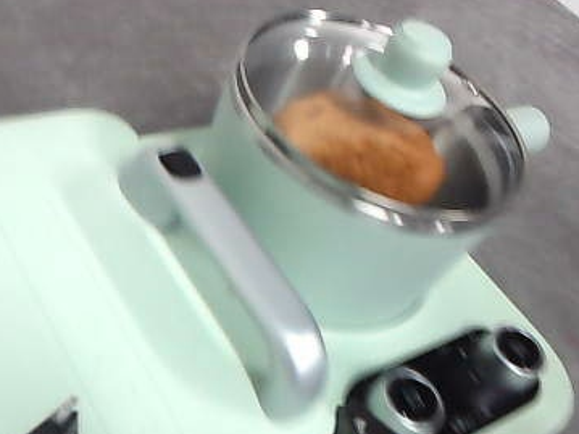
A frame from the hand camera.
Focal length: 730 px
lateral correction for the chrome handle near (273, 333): right
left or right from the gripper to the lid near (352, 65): right
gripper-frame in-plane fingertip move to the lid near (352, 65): right by 7.0 cm and up by 3.2 cm
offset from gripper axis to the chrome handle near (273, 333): right by 2.5 cm and down by 5.7 cm
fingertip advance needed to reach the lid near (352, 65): 25.4 cm
